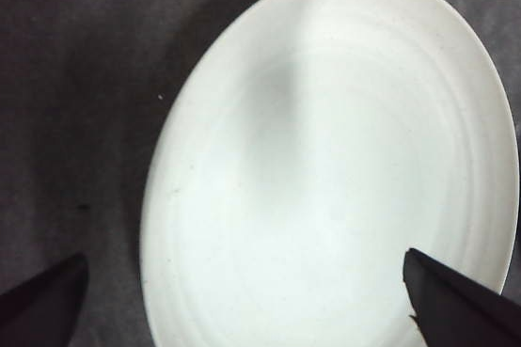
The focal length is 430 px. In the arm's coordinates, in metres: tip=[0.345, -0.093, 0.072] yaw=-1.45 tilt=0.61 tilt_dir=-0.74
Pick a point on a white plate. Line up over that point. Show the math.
White plate: at (329, 188)
Where the gripper would land: (191, 238)
Gap right in the picture ≈ 0.068 m
Gap up in the picture ≈ 0.019 m
Picture right, in the arm's axes = (cos(yaw), sin(yaw)) = (cos(-1.45), sin(-1.45)) = (0.121, -0.993)
Picture up, in the arm's axes = (-sin(yaw), cos(yaw)) = (0.993, 0.121)
Move = gap right × picture right + gap up × picture up = 0.068 × (0.121, -0.993) + 0.019 × (0.993, 0.121) = (0.027, -0.065) m
Target = tip + move = (0.345, -0.093) + (0.027, -0.065) = (0.372, -0.158) m
Distance to move = √(0.027² + (-0.065)²) = 0.070 m
Lined up already (within 0.02 m)? 0.070 ≥ 0.02, so no
